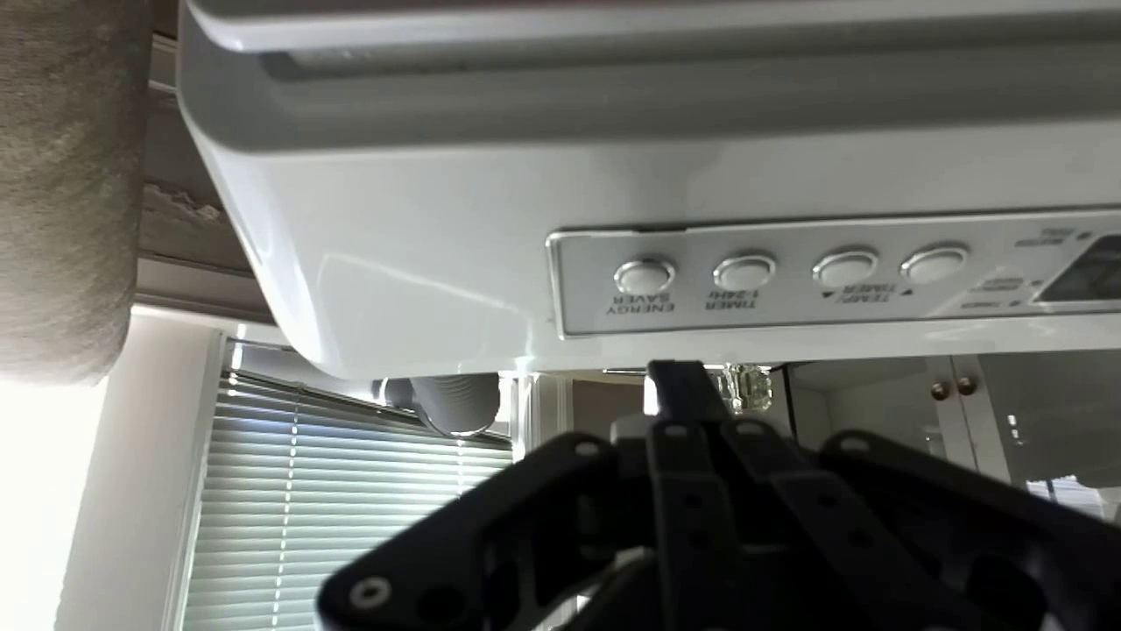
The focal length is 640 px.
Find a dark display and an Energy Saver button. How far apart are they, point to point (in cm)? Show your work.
Dark display: at (1085, 274), depth ≈ 17.3 cm
Energy Saver button: at (644, 277), depth ≈ 16.6 cm
Gap across the image ≈ 11.9 cm
Depth gap = 17.3 - 16.6 = 0.7 cm
Straight-line distance = √(gap across the image² + depth gap²) = √(11.9² + 0.7²) = 11.9 cm
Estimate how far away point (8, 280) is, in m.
0.47
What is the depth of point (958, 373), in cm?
128.9
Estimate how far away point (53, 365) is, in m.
0.66
